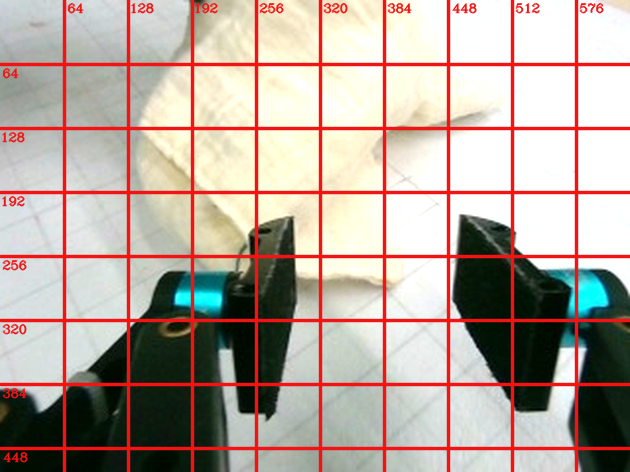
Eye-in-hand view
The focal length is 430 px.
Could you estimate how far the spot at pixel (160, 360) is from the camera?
6.2 cm
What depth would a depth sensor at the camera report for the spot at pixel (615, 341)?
6.2 cm
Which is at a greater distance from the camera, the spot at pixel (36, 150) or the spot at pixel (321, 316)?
The spot at pixel (36, 150)
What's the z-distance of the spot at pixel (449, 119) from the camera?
21.9 cm
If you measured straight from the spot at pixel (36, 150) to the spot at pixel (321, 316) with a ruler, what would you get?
16.3 cm
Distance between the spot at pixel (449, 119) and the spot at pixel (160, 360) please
19.8 cm
